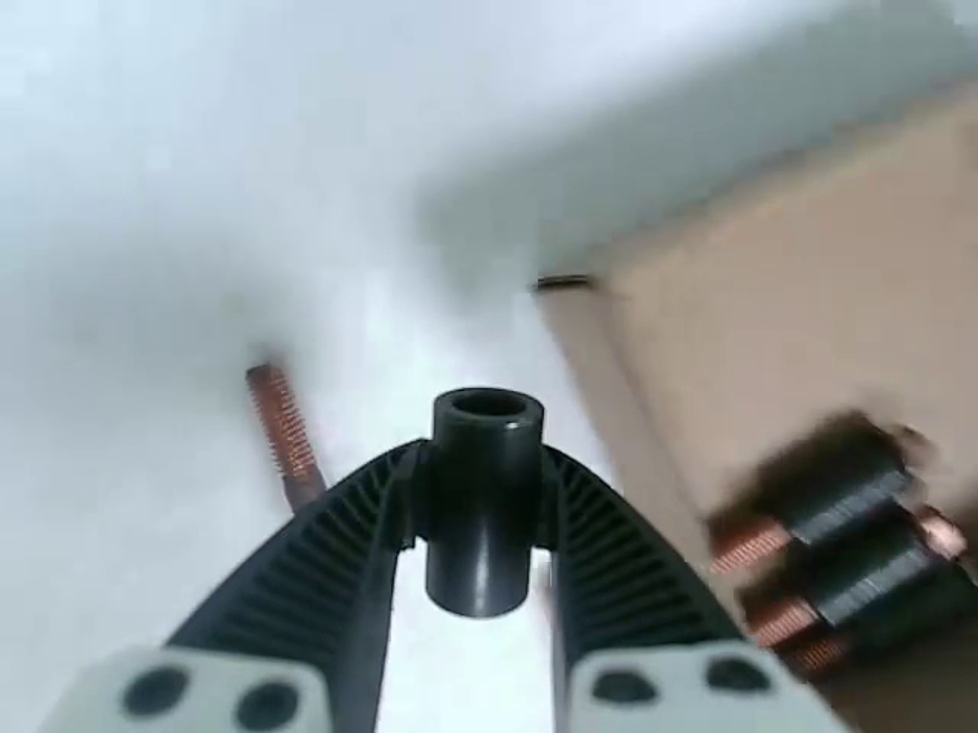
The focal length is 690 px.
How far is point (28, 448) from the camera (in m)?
0.160
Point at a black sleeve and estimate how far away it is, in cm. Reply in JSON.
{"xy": [486, 527], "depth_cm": 12.5}
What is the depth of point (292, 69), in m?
0.159
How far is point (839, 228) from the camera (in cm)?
18.9
